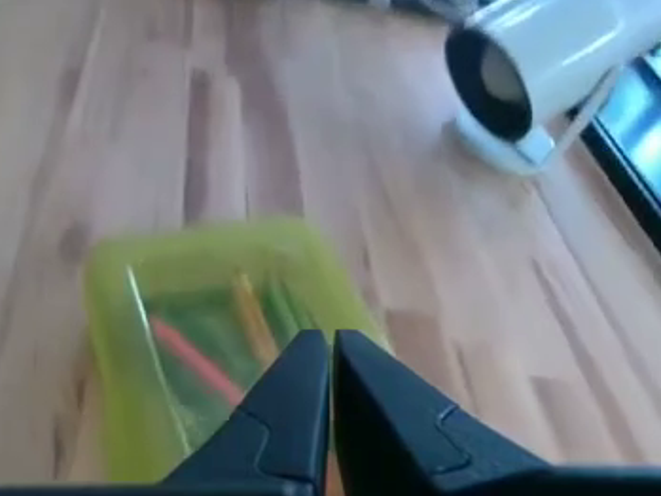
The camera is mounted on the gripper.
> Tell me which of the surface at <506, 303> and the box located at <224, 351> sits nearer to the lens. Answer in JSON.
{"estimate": "box located at <224, 351>"}
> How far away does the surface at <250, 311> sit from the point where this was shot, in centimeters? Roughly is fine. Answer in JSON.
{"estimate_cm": 34}
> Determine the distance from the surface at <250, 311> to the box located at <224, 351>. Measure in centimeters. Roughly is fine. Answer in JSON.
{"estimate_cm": 4}
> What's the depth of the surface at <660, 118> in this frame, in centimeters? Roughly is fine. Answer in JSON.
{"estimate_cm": 310}
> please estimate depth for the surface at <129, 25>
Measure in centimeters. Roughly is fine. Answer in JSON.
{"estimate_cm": 54}
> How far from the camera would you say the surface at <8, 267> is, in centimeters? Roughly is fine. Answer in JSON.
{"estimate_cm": 33}
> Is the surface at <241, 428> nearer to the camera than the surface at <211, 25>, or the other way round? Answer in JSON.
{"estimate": "surface at <241, 428>"}
